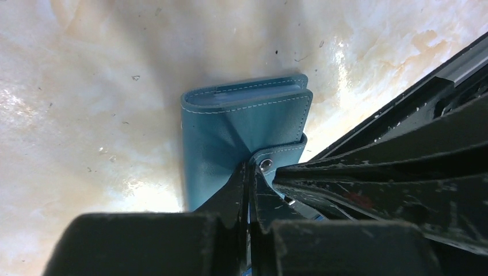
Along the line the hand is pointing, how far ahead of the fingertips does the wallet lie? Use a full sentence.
The along-axis distance from the fingertips to the wallet works out to 0.7 centimetres.
